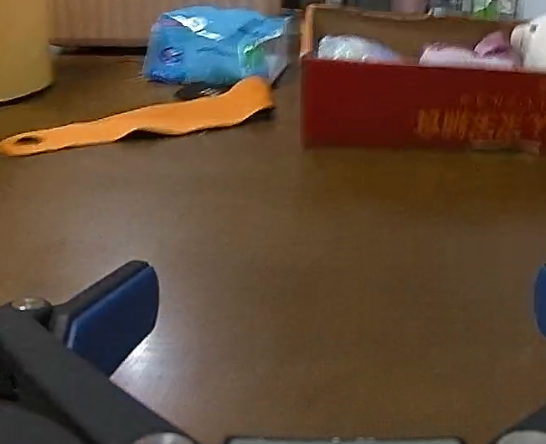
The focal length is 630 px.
From the camera's point of view, is pixel (285, 412) or pixel (179, 327) farther away?
Answer:
pixel (179, 327)
Pixel (429, 77) — depth? I need it in inches.
Answer:
17.2 in
Depth of pixel (71, 400) from the viewer? I need it in inches.
Answer:
2.9 in
How far does the camera sit from pixel (208, 133)? I need it in inches.
Answer:
19.4 in
